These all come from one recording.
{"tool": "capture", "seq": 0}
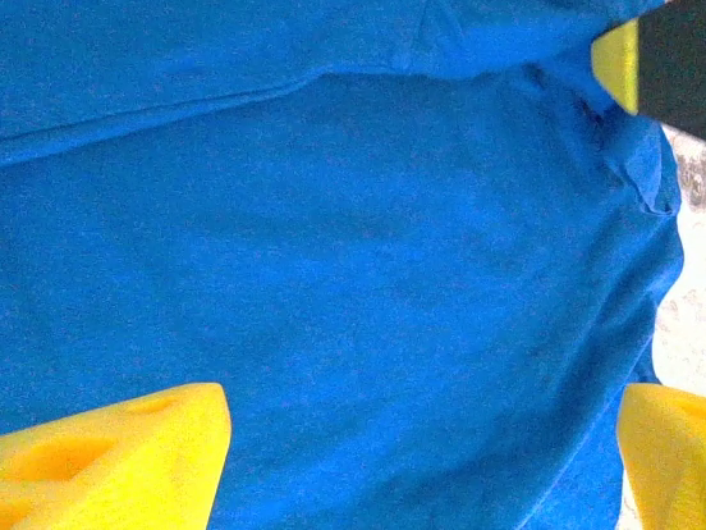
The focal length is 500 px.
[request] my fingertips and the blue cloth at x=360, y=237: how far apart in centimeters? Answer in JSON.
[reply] {"answer_cm": 9.8}
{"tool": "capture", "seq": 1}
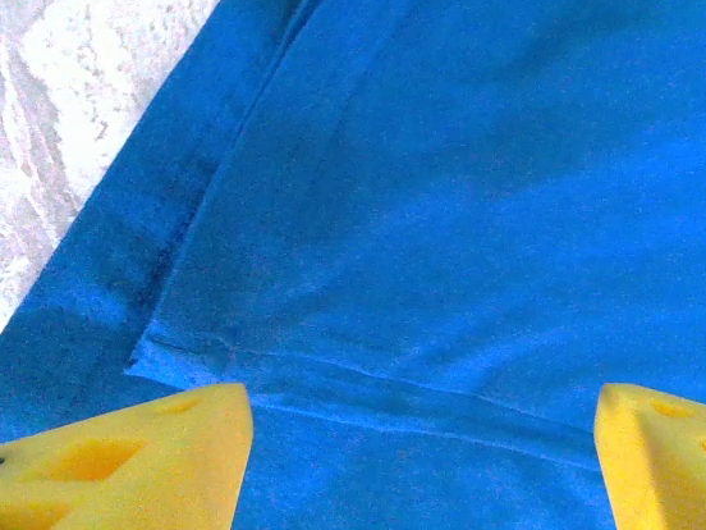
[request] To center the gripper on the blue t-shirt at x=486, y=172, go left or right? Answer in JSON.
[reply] {"answer": "right"}
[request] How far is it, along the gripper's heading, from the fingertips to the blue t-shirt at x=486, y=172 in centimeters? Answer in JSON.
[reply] {"answer_cm": 5.5}
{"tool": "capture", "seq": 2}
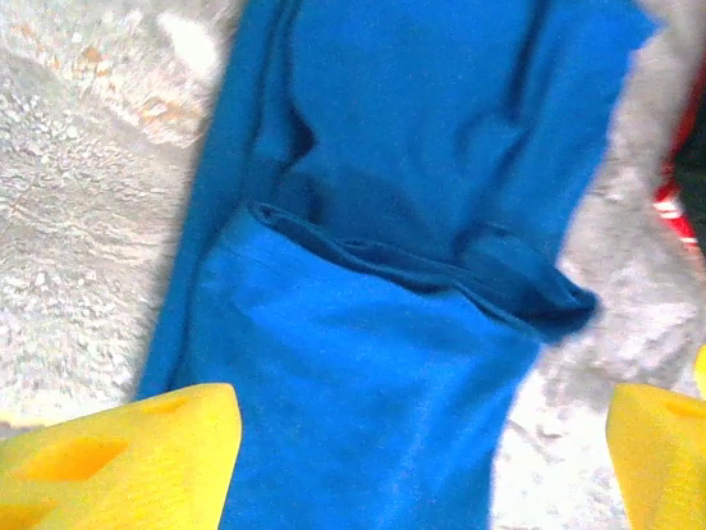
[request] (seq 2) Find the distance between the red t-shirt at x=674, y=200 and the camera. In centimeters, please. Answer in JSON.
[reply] {"answer_cm": 40.8}
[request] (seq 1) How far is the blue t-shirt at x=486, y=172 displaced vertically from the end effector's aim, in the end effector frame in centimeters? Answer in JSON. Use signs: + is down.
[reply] {"down_cm": -2.7}
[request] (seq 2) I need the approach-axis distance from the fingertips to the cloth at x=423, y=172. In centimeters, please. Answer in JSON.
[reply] {"answer_cm": 15.4}
